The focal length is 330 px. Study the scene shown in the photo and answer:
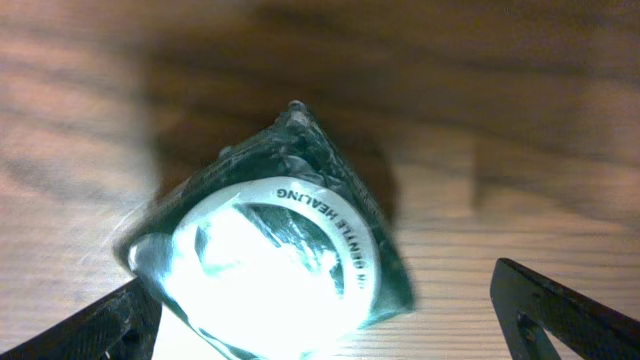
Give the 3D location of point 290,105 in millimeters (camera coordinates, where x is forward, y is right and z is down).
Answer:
(94, -8, -21)

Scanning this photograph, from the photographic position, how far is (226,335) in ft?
0.262

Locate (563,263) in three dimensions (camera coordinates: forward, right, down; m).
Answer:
(0.120, 0.092, 0.032)

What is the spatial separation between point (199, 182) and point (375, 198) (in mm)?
55

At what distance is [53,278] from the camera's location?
106mm

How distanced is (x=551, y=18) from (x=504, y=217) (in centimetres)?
6.2

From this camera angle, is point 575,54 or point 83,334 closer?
point 83,334

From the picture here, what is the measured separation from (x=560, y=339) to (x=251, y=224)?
0.068 m

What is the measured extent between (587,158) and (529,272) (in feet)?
0.181

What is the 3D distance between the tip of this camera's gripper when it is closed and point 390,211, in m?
0.037

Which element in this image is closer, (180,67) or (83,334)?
(83,334)

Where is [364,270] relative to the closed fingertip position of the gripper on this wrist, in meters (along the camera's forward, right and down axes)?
(-0.018, 0.011, -0.013)

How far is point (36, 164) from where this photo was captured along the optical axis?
0.093m

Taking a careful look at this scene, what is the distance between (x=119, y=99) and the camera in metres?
0.090

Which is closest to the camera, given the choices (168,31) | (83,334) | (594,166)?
(83,334)

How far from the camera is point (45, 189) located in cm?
9.6

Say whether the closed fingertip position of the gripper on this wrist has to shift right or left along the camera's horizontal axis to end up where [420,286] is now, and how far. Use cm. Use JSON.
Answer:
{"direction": "right", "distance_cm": 3.8}

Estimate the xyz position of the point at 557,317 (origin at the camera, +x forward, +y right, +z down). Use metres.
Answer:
(0.066, 0.049, 0.028)

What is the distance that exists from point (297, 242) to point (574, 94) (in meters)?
0.097

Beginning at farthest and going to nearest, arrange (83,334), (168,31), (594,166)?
1. (594,166)
2. (168,31)
3. (83,334)

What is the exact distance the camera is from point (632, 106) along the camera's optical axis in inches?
4.01

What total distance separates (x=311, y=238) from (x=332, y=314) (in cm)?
2.2

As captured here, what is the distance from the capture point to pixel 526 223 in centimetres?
11.3

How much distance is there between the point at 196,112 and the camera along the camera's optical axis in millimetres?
92

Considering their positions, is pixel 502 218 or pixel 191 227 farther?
pixel 502 218

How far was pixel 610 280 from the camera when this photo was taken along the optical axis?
125mm

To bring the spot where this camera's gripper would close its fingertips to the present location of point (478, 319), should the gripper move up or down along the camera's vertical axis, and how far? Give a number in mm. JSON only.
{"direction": "down", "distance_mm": 20}
